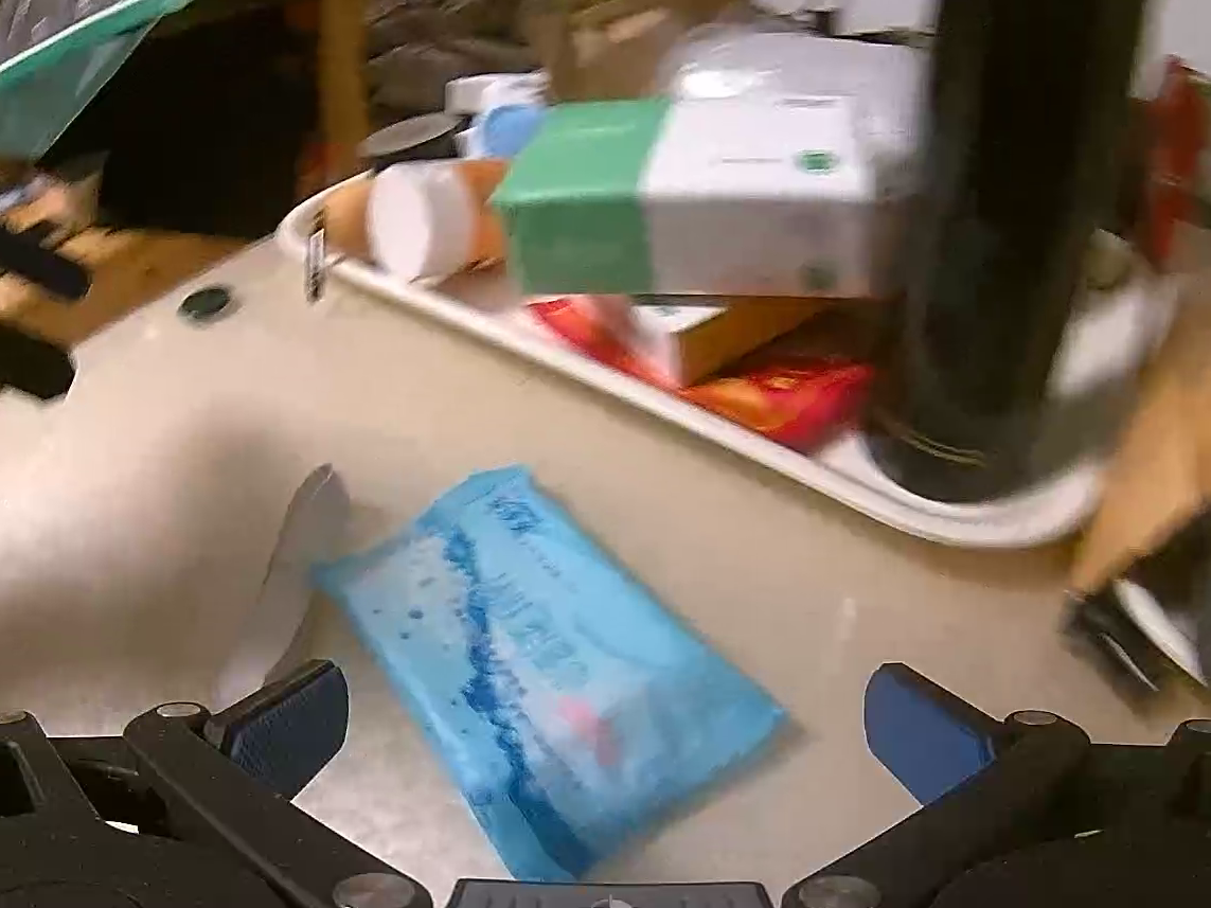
Input: Would you mind estimating how wide the blue soft pack is? Report lengths in metres. Just the number.
Output: 0.070
Input: please estimate depth for the blue soft pack
Report lengths in metres. Just the number.
Output: 0.191
